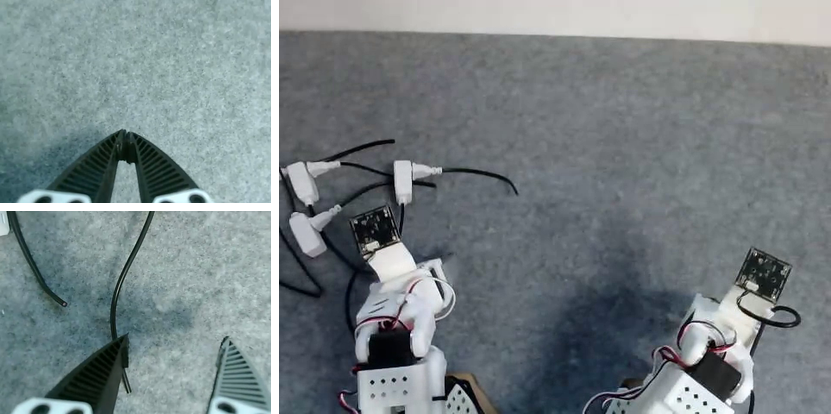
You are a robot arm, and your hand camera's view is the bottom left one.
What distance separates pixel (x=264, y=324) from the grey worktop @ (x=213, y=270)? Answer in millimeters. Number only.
65
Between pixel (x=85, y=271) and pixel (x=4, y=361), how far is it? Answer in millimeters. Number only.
130
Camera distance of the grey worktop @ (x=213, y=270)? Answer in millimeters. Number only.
193
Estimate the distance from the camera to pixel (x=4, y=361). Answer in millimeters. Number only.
229
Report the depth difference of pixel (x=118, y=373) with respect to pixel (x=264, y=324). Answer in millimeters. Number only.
-63
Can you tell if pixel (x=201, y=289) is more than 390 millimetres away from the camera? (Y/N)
N
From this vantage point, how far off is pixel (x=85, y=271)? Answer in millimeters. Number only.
223
